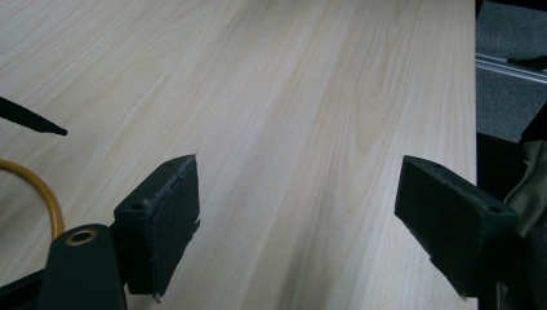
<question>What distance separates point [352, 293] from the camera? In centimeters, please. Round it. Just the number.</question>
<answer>14</answer>
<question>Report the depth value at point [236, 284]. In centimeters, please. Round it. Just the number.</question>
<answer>14</answer>
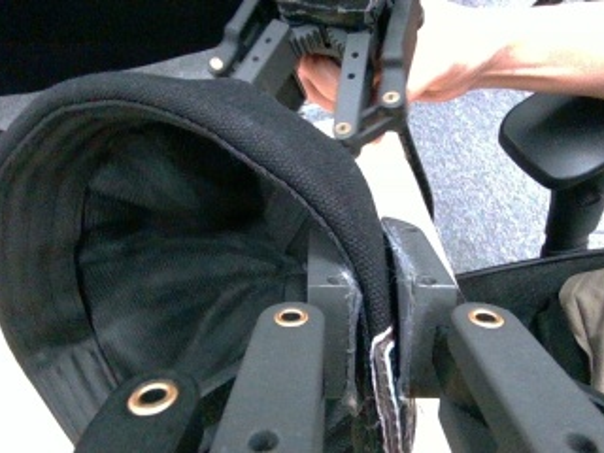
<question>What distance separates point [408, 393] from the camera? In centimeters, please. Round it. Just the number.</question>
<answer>8</answer>
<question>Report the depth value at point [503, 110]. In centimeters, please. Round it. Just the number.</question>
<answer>127</answer>
